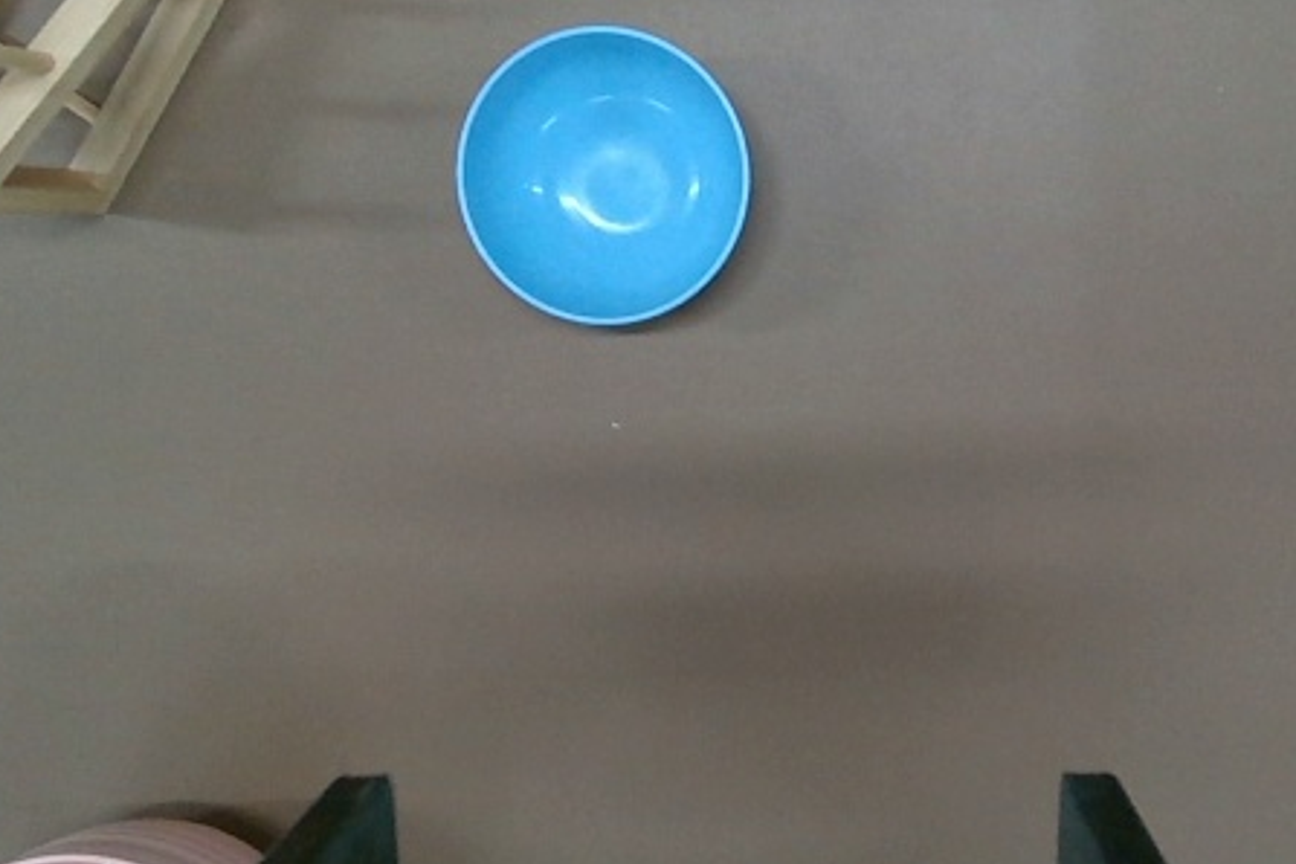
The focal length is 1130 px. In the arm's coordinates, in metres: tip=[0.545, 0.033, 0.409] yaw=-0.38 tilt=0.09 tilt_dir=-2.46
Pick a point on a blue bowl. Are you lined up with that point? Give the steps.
Blue bowl: at (601, 152)
Where the gripper would land: (818, 360)
Error right in the picture ≈ -0.103 m
Error up in the picture ≈ 0.105 m
Picture right, in the arm's axes = (cos(yaw), sin(yaw)) = (cos(-0.38), sin(-0.38)) = (0.929, -0.371)
Picture up, in the arm's axes = (-sin(yaw), cos(yaw)) = (0.371, 0.929)
Move = error right × picture right + error up × picture up = -0.103 × (0.929, -0.371) + 0.105 × (0.371, 0.929) = (-0.057, 0.136) m
Target = tip + move = (0.545, 0.033) + (-0.057, 0.136) = (0.488, 0.169) m
Length of the move = √((-0.057)² + 0.136²) = 0.147 m
Lined up (within 0.02 m)? 0.147 ≥ 0.02, so no
